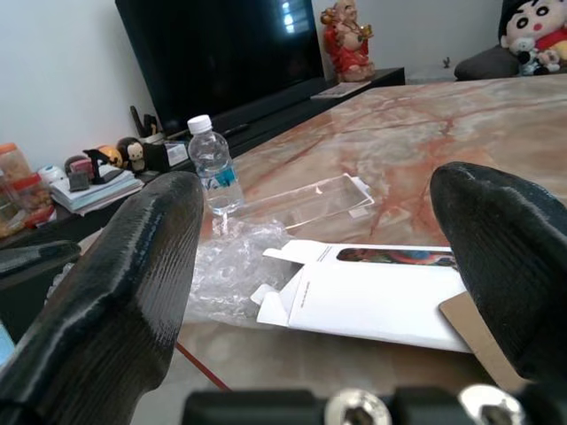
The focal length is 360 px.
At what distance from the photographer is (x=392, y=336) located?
224mm

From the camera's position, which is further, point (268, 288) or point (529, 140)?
point (529, 140)

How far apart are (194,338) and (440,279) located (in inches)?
8.12

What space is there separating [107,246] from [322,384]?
0.722ft

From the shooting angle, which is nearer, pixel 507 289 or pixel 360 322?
pixel 507 289

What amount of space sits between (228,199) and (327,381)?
0.992 feet

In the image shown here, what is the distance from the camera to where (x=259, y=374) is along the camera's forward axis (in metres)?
0.26

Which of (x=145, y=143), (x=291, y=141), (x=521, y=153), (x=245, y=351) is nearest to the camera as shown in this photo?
(x=245, y=351)

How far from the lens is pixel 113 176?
1.17 metres

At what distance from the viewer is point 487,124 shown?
571 millimetres

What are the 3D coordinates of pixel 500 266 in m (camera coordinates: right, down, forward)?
(0.044, 0.012, 0.070)

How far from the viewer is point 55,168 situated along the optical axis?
132.6 cm

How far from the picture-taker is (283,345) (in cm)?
27.7

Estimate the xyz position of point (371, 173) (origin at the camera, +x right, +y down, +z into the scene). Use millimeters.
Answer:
(129, -47, 507)

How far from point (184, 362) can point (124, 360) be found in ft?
0.82

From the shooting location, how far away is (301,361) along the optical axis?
10.25 inches

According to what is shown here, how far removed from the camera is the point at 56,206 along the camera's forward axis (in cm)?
122.3

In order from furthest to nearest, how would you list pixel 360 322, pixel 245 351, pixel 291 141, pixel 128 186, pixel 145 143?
pixel 145 143 → pixel 128 186 → pixel 291 141 → pixel 245 351 → pixel 360 322

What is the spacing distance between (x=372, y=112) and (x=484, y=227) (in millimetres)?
768

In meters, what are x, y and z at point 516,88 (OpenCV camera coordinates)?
(0.467, -0.236, 0.703)

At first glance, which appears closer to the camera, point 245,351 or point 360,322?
point 360,322

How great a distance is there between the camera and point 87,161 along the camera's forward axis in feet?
3.84

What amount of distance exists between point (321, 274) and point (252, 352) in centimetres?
8.2
